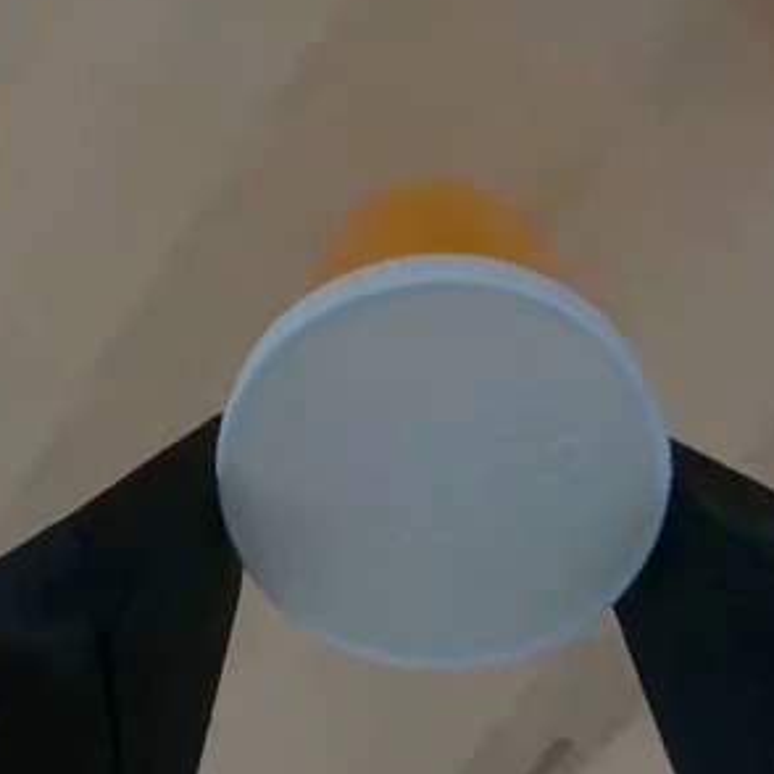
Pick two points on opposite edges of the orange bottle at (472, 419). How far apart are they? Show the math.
True span ≈ 4.4 cm
Edges: (283, 609), (588, 304)
Apparent span = √((588 - 283)² + (609 - 304)²) = 431 px
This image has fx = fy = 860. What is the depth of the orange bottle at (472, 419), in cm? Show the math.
Distance from the camera = focal length × true span / apparent span = 860 × 4.4 / 431 = 8.8 cm
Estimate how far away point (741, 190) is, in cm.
16.4
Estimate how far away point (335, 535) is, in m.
0.085
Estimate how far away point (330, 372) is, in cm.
8.1
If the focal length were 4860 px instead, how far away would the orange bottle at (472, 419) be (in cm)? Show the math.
Distance from the camera = focal length × true span / apparent span = 4860 × 4.4 / 431 = 49.6 cm
